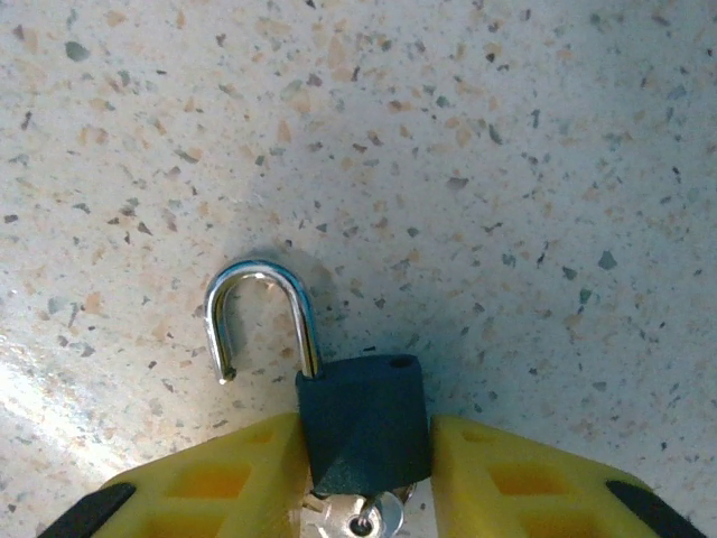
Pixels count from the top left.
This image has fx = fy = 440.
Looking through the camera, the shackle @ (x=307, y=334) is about eighty-six millimetres away.
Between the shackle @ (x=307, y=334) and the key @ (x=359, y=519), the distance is forty-two millimetres.
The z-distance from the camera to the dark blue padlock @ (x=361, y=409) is eighty-four millimetres.
